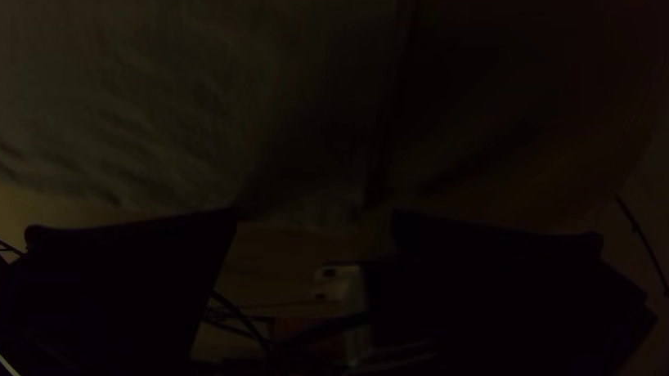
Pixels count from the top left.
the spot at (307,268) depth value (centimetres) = 16.4
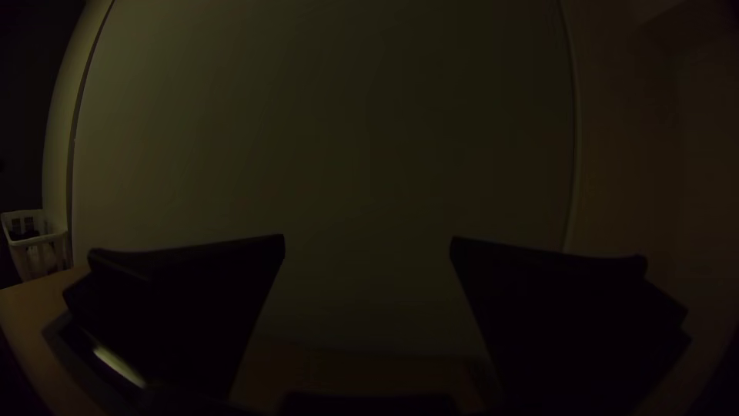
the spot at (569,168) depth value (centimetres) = 55.5
